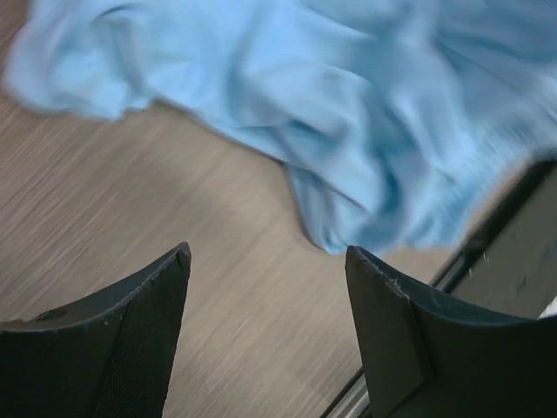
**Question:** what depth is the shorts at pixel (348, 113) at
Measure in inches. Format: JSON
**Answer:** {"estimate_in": 9.6}

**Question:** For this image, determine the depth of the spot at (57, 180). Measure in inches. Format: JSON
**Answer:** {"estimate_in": 9.8}

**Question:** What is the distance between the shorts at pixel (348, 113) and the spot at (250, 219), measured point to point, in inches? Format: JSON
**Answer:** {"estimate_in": 4.5}

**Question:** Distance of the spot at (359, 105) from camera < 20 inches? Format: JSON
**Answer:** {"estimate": true}

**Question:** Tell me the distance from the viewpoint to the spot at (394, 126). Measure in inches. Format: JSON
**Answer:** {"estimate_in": 10.2}

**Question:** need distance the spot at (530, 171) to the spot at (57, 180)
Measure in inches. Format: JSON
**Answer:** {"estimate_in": 17.2}

